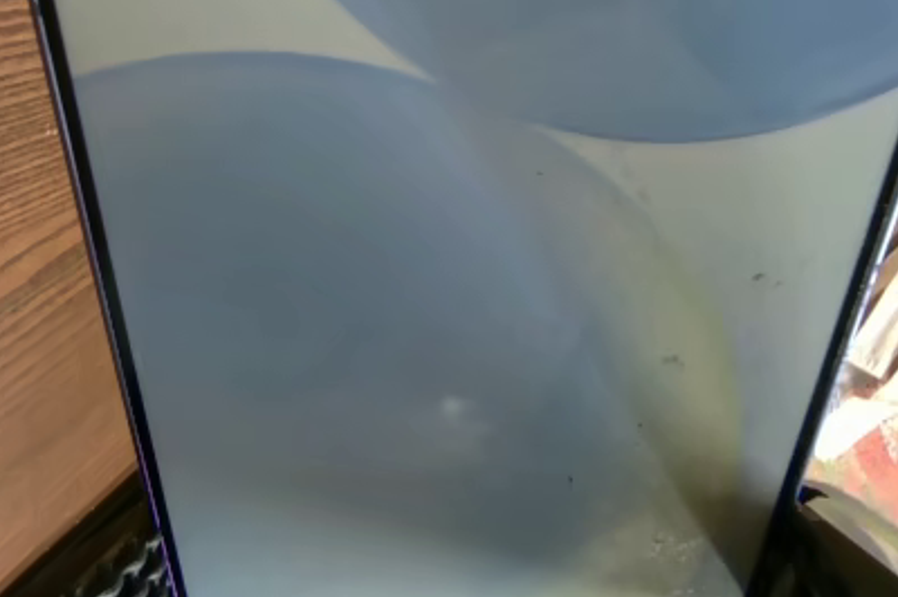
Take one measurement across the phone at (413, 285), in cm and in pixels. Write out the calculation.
Actual size ≈ 8.0 cm
Endpoints: (97, 285), (867, 285)
Size in pixels = 867 - 97 = 770 px
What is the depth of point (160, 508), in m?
0.091
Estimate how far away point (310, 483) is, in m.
0.088
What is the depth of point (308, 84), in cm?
6.6
